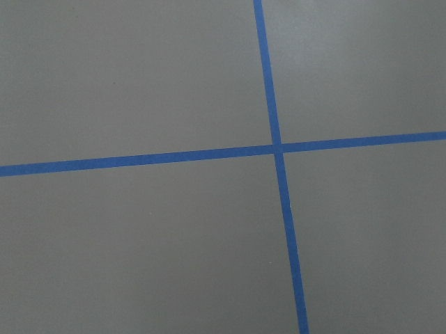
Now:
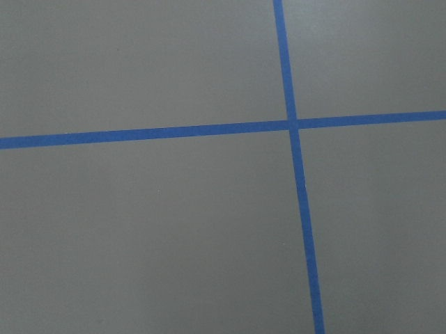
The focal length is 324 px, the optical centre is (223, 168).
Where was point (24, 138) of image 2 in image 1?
[26, 165]
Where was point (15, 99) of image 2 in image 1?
[19, 130]
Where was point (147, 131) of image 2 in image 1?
[140, 157]
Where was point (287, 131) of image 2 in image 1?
[272, 154]
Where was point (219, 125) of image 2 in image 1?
[207, 151]
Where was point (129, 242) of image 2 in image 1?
[123, 262]
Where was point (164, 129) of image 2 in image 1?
[156, 155]
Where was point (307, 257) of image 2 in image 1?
[293, 276]
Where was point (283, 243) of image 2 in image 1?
[270, 262]
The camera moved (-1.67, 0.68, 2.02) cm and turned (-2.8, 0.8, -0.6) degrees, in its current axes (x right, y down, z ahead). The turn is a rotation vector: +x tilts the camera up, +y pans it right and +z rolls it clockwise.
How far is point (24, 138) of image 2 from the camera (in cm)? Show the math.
Match in image 1: (26, 165)
Lens distortion: small
Without the rotation = (26, 165) rotated by (2.8, -0.8, 0.6) degrees = (20, 147)
Disparity in y = 147 - 138 = 9 px, too small to triangulate
Depth by eye: about 28.4 cm
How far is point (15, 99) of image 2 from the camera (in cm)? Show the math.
Match in image 1: (19, 130)
Lens distortion: small
Without the rotation = (19, 130) rotated by (2.8, -0.8, 0.6) degrees = (12, 111)
Disparity in y = 111 - 99 = 12 px
Pixels from centre = 111 - 168 = -57 px
Depth = (focal length * move down - pixels from centre * move ahead) / disparity = (324 * 0.68 - (-57) * 2.02) / 12 = (220.32 - (-115.14)) / 12 = 335.46 / 12 = 28.0 cm
